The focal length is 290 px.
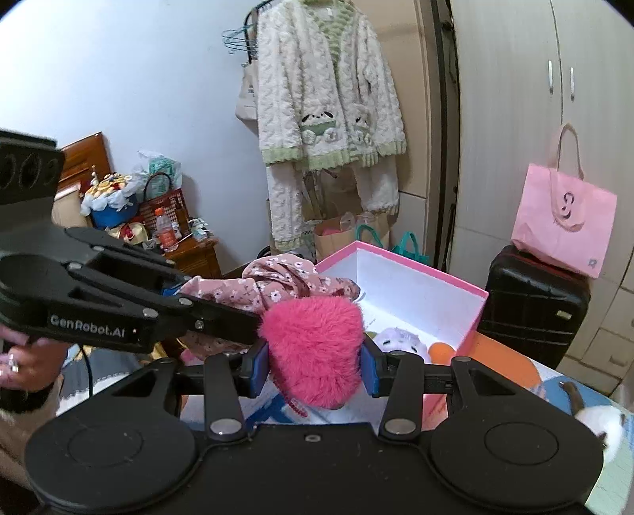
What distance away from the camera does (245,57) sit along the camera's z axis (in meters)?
1.164

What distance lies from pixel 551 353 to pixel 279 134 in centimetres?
108.0

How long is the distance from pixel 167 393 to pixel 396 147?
1.100 meters

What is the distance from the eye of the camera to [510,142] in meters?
0.703

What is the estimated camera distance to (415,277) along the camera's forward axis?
0.371 m

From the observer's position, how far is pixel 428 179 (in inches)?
43.58

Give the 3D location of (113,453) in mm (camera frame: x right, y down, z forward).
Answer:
(-38, 35, 39)

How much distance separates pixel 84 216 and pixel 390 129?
1.238 m

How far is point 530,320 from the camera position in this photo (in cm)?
69.6

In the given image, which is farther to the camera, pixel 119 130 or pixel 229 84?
pixel 229 84

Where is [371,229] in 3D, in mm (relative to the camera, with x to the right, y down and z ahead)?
(237, -180, 1164)

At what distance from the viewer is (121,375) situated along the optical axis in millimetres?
655

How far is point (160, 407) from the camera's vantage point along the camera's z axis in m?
0.061

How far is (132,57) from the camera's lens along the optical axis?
0.851 m

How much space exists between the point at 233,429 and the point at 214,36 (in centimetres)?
158.7

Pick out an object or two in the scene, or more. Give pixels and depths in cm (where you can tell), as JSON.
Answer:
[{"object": "patchwork table cover", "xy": [515, 370], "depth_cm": 31.9}, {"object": "scrunchie", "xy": [277, 285], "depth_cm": 16.7}, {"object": "lilac plush", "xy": [398, 343]}, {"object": "fluffy hot-pink ball", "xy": [315, 349], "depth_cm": 12.3}, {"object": "white-and-black plush", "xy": [600, 426]}]

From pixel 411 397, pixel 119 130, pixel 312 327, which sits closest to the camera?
pixel 411 397

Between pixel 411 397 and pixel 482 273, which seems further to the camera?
pixel 482 273
